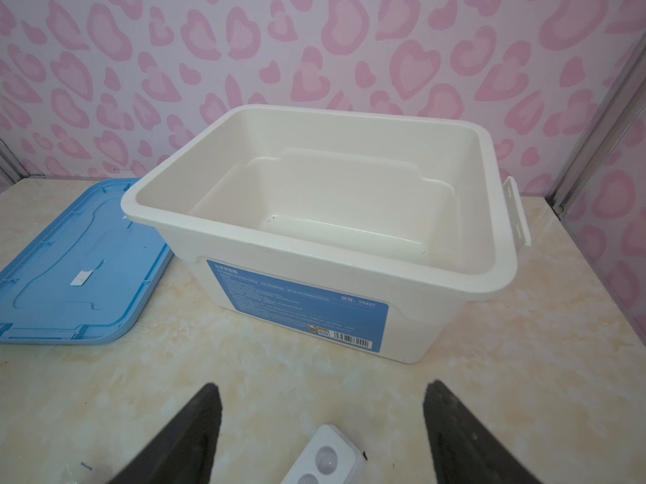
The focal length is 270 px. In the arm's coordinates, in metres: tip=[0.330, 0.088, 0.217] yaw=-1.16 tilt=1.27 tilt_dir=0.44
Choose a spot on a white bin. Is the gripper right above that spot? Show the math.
White bin: pixel (339, 224)
Where the gripper would land: (332, 476)
Error right in the image ≈ 0.023 m
Error up in the image ≈ 0.310 m
Image right, in the arm's axes = (cos(yaw), sin(yaw)) = (cos(-1.16), sin(-1.16)) = (0.399, -0.917)
Image up, in the arm's axes = (-sin(yaw), cos(yaw)) = (0.917, 0.399)
Move = error right × image right + error up × image up = 0.023 × (0.399, -0.917) + 0.310 × (0.917, 0.399) = (0.293, 0.103) m
Goal = tip + move = (0.330, 0.088) + (0.293, 0.103) = (0.623, 0.191) m
Distance to move = √(0.293² + 0.103²) = 0.311 m
Lined up (within 0.02 m)? 0.311 ≥ 0.02, so no
